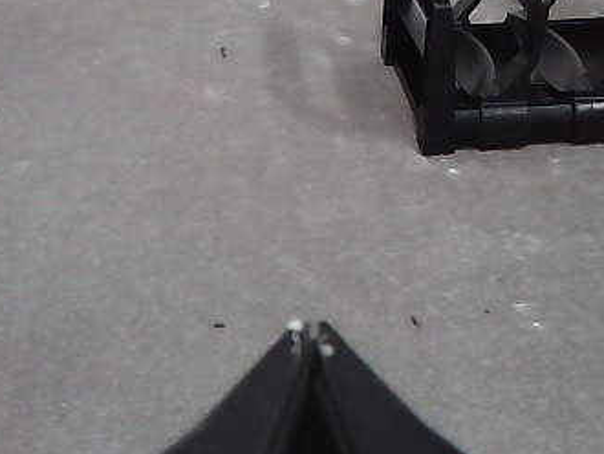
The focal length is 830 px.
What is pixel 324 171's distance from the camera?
15.57 inches

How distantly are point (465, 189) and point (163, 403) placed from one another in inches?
6.91

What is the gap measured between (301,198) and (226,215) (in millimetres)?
35

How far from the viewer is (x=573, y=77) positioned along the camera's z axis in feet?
1.388

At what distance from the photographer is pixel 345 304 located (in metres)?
0.318

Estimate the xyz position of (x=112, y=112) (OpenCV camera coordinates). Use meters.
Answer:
(-0.102, -0.062, 0.446)

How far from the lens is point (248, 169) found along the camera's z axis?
0.397 metres

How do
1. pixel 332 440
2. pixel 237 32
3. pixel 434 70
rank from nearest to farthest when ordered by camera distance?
1. pixel 332 440
2. pixel 434 70
3. pixel 237 32

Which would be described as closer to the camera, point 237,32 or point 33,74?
point 33,74

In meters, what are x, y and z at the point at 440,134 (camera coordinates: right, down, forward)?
(0.067, -0.045, 0.403)

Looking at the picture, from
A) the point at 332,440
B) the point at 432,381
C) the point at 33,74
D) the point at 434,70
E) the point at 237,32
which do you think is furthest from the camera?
the point at 237,32

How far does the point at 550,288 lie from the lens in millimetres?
324

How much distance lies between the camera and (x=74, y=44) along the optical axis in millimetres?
517

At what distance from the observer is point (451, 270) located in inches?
13.17

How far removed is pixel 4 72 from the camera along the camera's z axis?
1.592 ft

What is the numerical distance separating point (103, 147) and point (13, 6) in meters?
0.219

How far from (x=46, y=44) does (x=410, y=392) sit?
351 millimetres

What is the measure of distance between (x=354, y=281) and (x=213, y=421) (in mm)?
232

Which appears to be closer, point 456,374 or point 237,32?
point 456,374

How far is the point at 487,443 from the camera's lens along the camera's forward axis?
26.4 centimetres

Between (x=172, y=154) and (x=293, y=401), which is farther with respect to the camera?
(x=172, y=154)

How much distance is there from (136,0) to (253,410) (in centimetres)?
52.5

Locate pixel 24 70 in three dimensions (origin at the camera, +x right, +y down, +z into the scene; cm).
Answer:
(-16.3, -9.2, 48.8)
